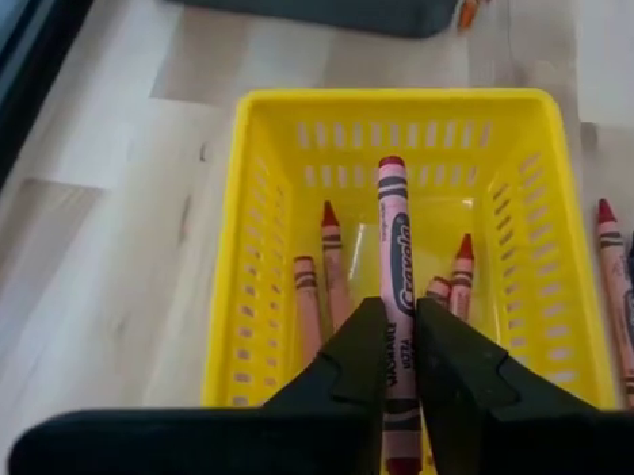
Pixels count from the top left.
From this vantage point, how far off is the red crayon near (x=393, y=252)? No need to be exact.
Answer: I'd say 11 cm.
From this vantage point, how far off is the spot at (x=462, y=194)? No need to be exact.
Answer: I'd say 19 cm.
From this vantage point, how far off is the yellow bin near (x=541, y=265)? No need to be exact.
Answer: I'd say 14 cm.
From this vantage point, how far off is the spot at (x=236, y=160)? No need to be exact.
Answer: I'd say 15 cm.
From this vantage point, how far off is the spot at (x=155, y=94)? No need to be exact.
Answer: I'd say 24 cm.
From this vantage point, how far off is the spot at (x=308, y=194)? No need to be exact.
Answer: I'd say 20 cm.
